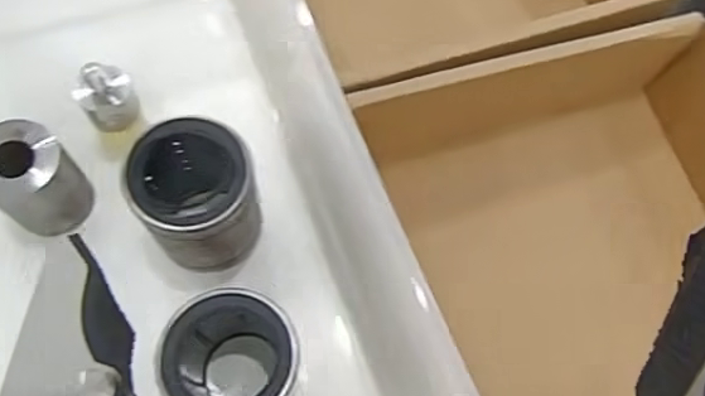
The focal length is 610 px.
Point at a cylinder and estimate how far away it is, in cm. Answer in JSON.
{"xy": [20, 165], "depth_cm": 26.6}
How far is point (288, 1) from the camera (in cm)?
25.0
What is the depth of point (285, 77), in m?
0.30
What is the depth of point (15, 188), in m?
0.25
